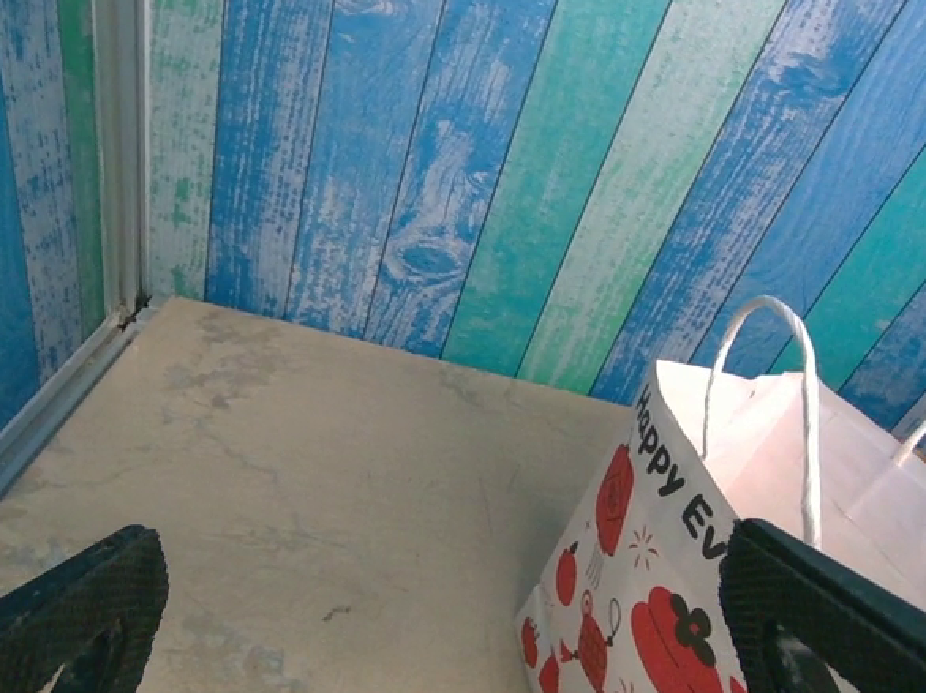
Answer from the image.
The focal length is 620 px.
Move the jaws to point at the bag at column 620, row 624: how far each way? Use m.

0.090 to the right, 0.193 down

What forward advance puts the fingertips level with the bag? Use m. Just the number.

0.140

